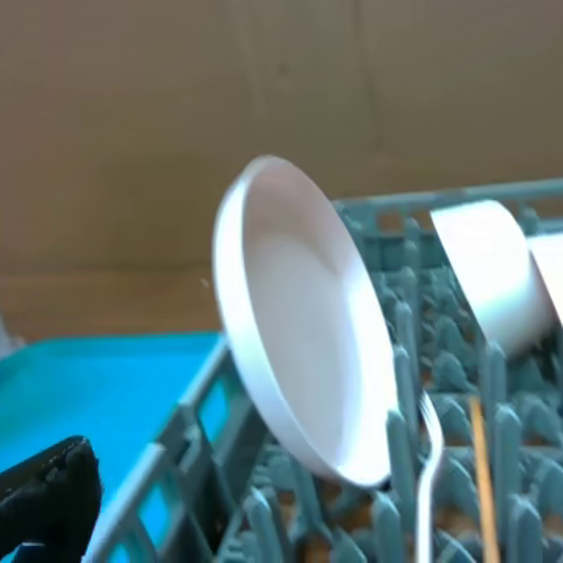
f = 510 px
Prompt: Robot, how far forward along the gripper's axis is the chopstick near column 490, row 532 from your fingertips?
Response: 4.4 in more.

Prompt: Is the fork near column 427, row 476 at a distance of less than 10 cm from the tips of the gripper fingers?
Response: no

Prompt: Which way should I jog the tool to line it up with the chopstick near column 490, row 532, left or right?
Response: Looks like right.

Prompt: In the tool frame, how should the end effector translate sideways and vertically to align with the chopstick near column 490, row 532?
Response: It's 3.0 in to the right and 6.1 in down.

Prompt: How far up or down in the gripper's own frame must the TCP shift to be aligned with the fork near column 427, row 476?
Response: The gripper's vertical error to the fork near column 427, row 476, expressed in its own frame, is 5.3 in down.

